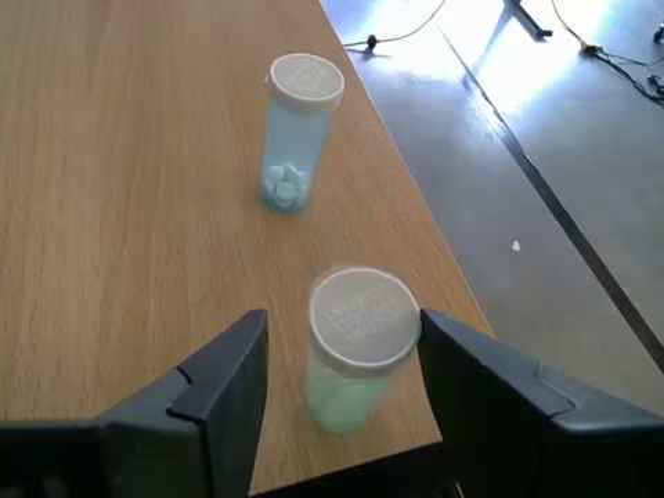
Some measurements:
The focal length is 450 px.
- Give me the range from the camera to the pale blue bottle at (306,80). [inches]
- Roughly 5.9 in
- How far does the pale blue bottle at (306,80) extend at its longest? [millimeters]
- Roughly 62 mm
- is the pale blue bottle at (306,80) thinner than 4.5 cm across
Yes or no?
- Yes
